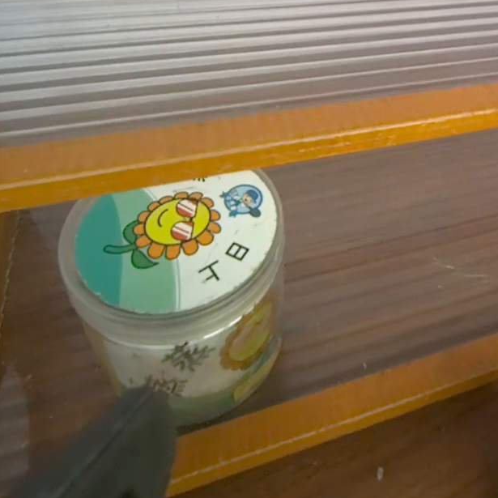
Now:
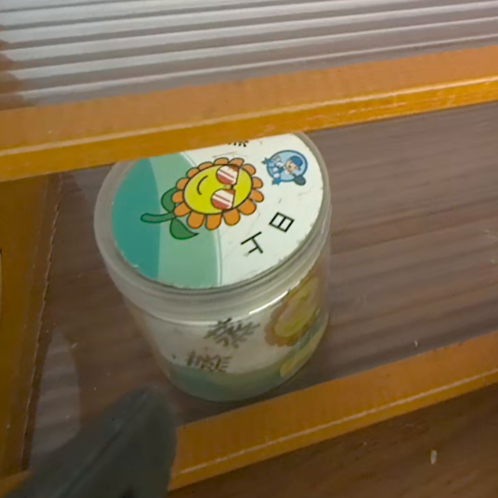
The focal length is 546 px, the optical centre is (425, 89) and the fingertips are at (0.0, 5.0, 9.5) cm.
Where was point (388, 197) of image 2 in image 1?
[340, 227]
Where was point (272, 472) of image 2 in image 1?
[223, 493]
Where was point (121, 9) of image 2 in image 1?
[86, 55]
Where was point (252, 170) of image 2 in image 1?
[211, 204]
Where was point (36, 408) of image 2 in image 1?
out of view
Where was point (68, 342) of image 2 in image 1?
[20, 375]
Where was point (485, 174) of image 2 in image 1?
[434, 205]
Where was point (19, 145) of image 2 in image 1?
out of view
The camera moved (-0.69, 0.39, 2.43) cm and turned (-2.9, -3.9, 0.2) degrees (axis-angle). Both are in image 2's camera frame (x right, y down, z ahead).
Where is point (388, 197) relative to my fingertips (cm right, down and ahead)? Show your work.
Match in image 1: (340, 227)
Lens distortion: small
Corrected for the turn = (340, 227) rotated by (2.9, 3.9, -0.2) degrees = (379, 197)
Shift in x = 379 - 388 = -9 px, too small to triangulate
Depth by eye: about 32.8 cm
Right of the camera: about -2.2 cm
Down from the camera: about 6.0 cm
From the fingertips = (right, down, depth) - fingertips = (-2.2, 6.0, 32.8) - (0.0, 5.0, 9.5) = (-2.2, 1.0, 23.3) cm
Would the fingertips close on that exact spot? no
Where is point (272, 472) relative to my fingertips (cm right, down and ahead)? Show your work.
Match in image 1: (223, 493)
Lens distortion: small
Corrected for the turn = (223, 493) rotated by (2.9, 3.9, -0.2) degrees = (272, 444)
Shift in y = 444 - 472 = -28 px
Pixels from centre = 444 - 89 = 355 px
Depth = (focal length * move down - pixels from centre * move ahead) / shift = (546 * 0.39 - 355 * 2.43) / (-28) = (212.94 - 862.65) / (-28) = -649.71 / (-28) = 23.2 cm
Right of the camera: about -6.5 cm
Down from the camera: about 15.1 cm
From the fingertips = (right, down, depth) - fingertips = (-6.5, 15.1, 23.2) - (0.0, 5.0, 9.5) = (-6.5, 10.1, 13.7) cm
Would the fingertips close on that exact spot? no
